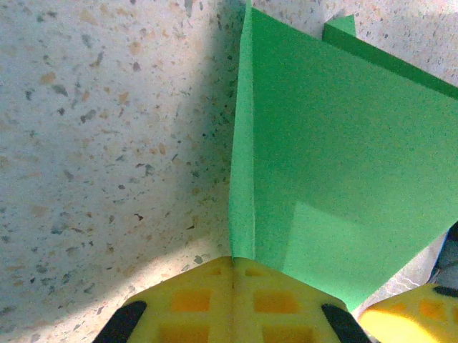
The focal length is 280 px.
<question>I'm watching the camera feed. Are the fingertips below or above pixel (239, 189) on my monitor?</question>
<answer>The fingertips appear below pixel (239, 189) in the image.</answer>
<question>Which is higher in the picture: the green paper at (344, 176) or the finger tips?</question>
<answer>The green paper at (344, 176) is higher in the picture.</answer>
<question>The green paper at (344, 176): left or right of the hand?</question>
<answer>Right, no doubt.</answer>
